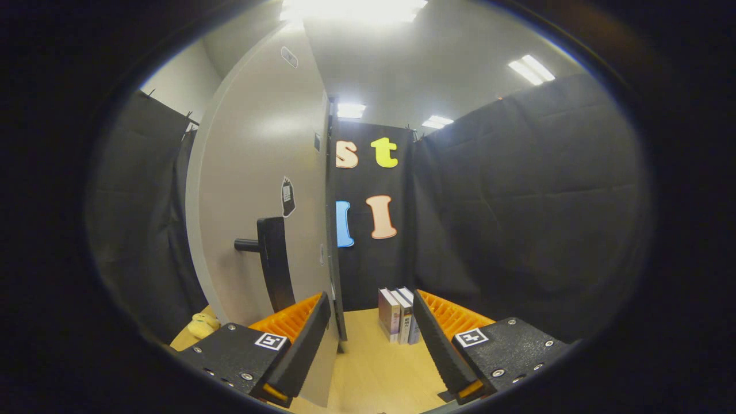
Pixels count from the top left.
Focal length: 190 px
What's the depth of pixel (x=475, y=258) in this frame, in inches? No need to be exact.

35 inches

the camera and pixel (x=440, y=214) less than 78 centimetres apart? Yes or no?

no

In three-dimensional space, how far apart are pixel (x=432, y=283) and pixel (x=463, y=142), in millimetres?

1039 millimetres

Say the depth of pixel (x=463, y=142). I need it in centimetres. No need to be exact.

98 centimetres

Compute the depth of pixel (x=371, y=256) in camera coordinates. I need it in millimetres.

1216 millimetres

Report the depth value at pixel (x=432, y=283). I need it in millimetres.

1103 millimetres

